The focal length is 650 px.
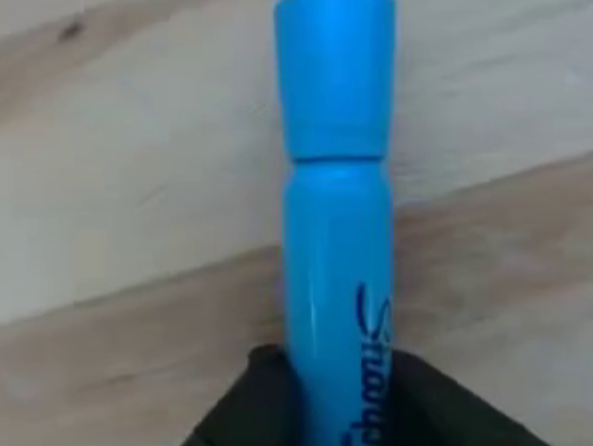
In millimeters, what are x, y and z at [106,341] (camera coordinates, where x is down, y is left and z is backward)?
(20, 32, -106)

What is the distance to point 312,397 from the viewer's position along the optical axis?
88 mm

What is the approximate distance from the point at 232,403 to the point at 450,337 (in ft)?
0.127

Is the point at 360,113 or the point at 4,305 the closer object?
the point at 360,113

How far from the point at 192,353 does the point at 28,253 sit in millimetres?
32

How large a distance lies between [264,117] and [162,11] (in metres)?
0.023

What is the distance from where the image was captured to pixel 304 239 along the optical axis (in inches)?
3.44

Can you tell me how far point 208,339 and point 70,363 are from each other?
0.024 metres

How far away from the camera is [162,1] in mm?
102

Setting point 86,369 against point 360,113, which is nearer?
point 360,113

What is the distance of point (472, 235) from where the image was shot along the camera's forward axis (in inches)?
3.98

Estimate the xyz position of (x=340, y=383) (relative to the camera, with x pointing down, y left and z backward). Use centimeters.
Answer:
(2.2, -0.6, -8.7)

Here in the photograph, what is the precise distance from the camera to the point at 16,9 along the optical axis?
104 millimetres

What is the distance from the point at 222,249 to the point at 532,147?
5.0 cm

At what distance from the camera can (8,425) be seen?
0.107 m

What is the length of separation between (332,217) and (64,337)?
0.171 feet

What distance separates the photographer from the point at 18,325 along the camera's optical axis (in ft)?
0.349

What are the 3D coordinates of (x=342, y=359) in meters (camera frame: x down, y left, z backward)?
(0.018, -0.006, -0.087)

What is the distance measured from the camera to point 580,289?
10.0 cm

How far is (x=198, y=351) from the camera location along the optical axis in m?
0.105
